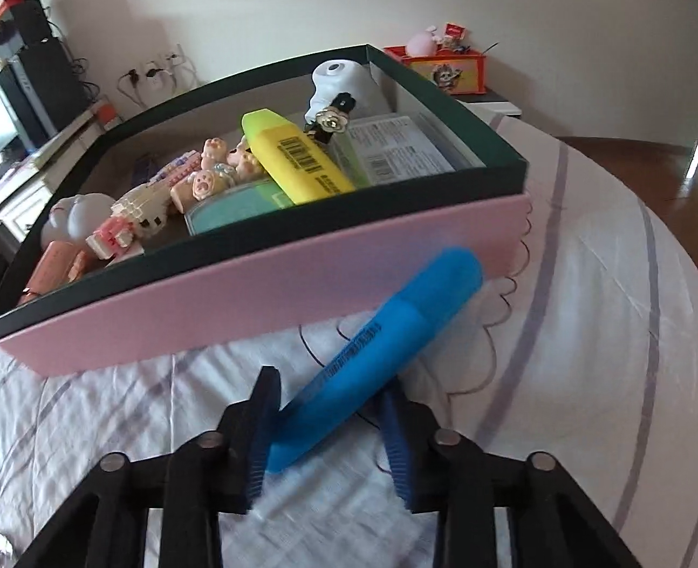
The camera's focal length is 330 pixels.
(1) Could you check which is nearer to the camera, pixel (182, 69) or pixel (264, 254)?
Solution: Pixel (264, 254), I think.
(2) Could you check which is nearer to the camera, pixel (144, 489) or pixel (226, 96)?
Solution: Pixel (144, 489), I think.
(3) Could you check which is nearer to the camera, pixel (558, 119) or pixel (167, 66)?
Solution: Pixel (167, 66), I think.
